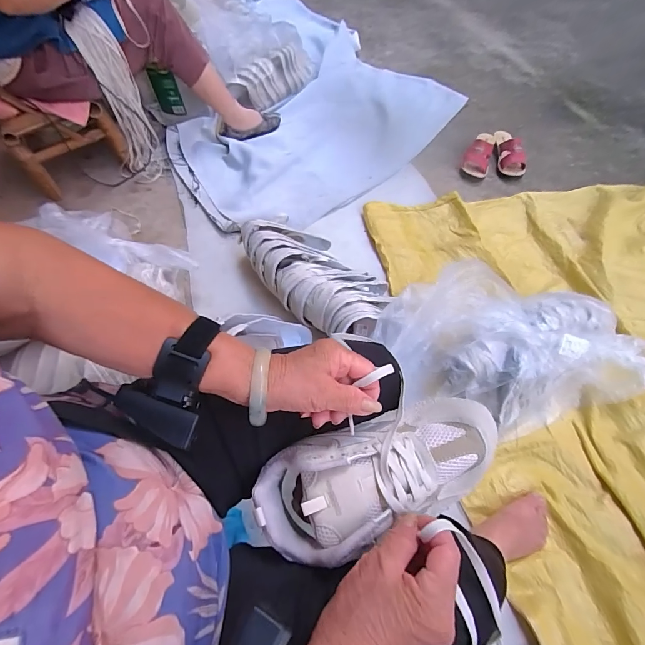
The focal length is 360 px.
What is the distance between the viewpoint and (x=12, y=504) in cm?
17.2

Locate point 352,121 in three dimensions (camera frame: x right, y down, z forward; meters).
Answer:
(0.111, -0.752, 1.345)

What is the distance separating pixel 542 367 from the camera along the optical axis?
682 millimetres

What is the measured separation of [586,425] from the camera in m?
0.768

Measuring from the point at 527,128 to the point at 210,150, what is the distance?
3.961 feet

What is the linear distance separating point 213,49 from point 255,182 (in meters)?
0.659

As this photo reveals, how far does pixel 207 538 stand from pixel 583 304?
0.779m

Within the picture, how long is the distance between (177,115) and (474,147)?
102.5 cm

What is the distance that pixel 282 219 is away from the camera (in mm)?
972

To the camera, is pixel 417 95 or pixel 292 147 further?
pixel 417 95

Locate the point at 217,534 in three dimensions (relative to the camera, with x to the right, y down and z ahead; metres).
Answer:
(-0.094, 0.189, 0.320)

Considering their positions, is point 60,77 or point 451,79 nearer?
point 60,77

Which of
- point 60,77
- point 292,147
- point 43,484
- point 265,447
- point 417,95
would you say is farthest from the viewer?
point 417,95

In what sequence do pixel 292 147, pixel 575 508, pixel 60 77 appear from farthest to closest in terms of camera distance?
pixel 292 147
pixel 60 77
pixel 575 508

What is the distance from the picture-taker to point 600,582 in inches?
24.19

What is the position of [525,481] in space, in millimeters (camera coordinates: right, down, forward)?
(399, 313, 707)

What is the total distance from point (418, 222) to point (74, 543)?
1039 mm

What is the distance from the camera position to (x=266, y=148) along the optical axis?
120.5 cm

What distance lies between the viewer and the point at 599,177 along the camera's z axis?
1193 millimetres

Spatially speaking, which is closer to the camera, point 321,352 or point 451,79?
point 321,352

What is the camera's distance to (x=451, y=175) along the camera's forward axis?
3.972 feet

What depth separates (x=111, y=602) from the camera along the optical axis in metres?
0.219

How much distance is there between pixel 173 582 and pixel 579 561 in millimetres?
734
